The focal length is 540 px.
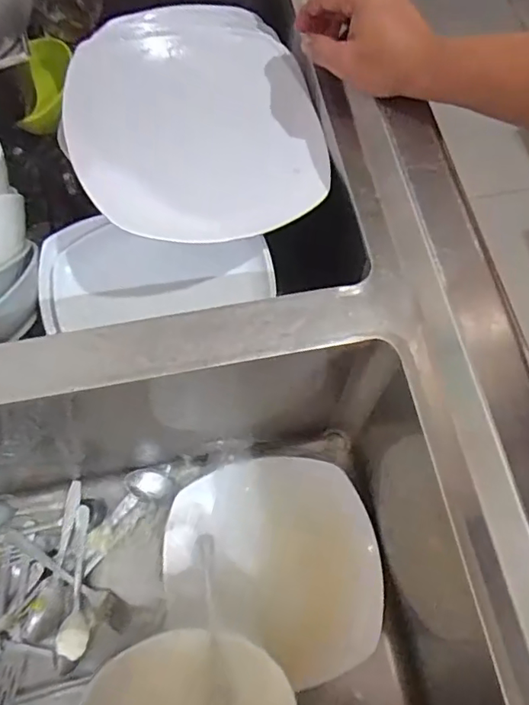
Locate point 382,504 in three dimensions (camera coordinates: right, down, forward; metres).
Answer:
(0.135, 0.174, 0.618)

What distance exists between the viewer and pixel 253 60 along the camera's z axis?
54.4cm

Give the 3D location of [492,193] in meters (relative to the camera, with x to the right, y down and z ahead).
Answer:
(0.692, -0.482, 1.622)

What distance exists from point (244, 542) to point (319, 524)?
0.287ft

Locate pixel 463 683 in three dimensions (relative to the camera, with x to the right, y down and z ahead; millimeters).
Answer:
(198, 329, 535)

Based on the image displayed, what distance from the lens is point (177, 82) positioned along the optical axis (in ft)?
1.694

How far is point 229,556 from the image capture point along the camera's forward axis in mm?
603

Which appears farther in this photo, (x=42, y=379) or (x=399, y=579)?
(x=399, y=579)

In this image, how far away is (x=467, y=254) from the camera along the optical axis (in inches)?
16.37

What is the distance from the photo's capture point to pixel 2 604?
619mm

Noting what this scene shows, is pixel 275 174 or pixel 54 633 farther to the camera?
pixel 54 633

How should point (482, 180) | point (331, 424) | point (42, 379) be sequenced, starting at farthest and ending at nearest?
point (482, 180) → point (331, 424) → point (42, 379)

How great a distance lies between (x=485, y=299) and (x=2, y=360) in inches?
14.27

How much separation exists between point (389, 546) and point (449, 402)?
0.286 m

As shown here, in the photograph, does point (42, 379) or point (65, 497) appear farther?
point (65, 497)

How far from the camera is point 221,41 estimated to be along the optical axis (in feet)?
1.776

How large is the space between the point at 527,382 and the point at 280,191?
271mm

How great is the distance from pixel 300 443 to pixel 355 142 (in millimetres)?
356

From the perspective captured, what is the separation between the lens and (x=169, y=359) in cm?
40.7

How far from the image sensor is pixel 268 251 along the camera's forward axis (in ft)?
1.729

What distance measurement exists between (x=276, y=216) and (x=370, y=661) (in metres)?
0.468

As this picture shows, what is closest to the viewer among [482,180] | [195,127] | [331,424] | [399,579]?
[195,127]

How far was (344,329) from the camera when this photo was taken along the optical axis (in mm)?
413
